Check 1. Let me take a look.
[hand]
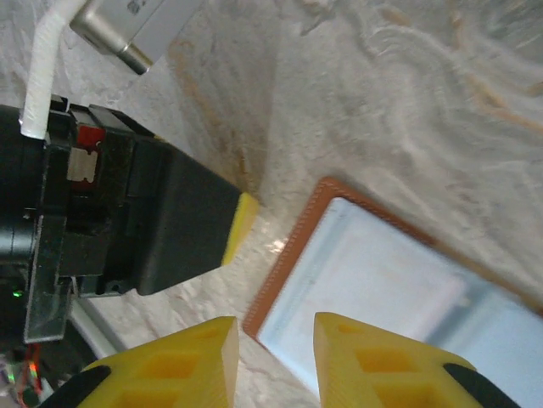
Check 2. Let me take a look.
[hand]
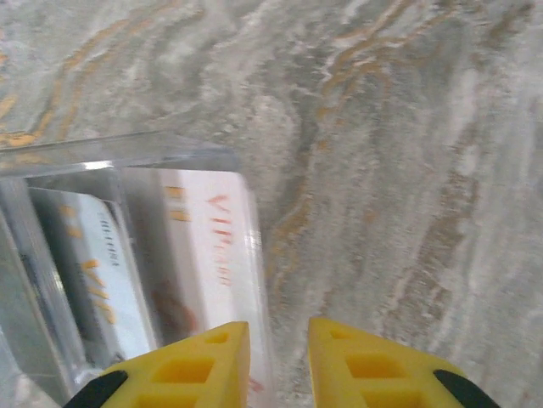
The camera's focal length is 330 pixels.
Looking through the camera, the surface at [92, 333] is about 130 mm away.
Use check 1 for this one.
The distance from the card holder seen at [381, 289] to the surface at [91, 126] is 138 mm.
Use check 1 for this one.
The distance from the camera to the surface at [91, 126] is 97 mm.
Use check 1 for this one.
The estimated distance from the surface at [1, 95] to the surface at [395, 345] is 393 mm.
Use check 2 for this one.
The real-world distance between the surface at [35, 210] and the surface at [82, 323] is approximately 48 mm.
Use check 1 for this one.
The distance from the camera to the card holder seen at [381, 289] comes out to 158 mm.
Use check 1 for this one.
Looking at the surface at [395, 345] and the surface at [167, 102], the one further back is the surface at [167, 102].
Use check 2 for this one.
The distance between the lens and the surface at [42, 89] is 130 mm.
